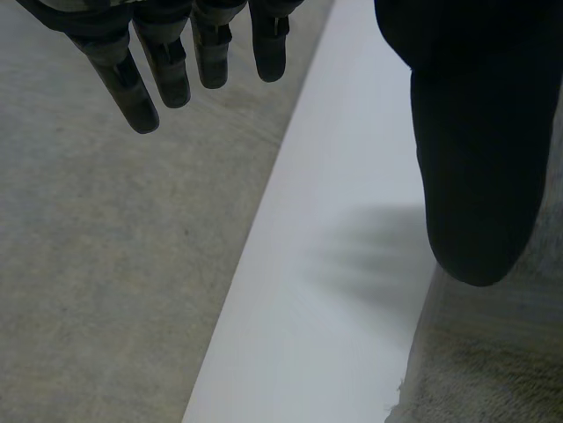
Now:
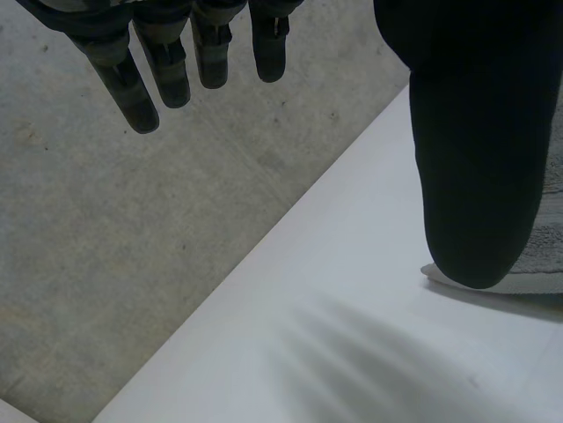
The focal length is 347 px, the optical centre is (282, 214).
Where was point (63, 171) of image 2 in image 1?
[9, 204]
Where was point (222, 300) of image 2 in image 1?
[252, 270]
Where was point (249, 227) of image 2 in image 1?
[246, 183]
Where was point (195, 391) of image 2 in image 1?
[269, 376]
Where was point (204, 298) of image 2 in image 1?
[231, 276]
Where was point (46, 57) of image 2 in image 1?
out of view
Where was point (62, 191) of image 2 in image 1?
[20, 227]
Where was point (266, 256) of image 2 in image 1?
[279, 205]
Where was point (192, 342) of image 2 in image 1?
[240, 326]
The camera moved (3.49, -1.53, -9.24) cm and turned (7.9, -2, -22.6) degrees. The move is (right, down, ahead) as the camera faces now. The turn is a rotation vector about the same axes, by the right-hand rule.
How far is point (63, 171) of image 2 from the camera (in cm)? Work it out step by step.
Match in image 1: (9, 204)
Lens distortion: small
With the camera's turn undone = (9, 204) rotated by (-7.9, 2, 22.6) degrees = (46, 152)
Shift in y = 152 - 171 = -19 px
Pixels from centre = 152 - 214 = -62 px
Depth = (focal length * move down - pixels from centre * move ahead) / shift = (347 * (-1.53) - (-62) * (-9.24)) / (-19) = (-530.91 - 572.88) / (-19) = -1103.79 / (-19) = 58.1 cm
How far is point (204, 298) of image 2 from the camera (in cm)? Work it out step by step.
Match in image 1: (231, 276)
Lens distortion: small
With the camera's turn undone = (231, 276) rotated by (-7.9, 2, 22.6) degrees = (212, 302)
Shift in x = 212 - 204 = 8 px, too small to triangulate
Depth: about 66.2 cm
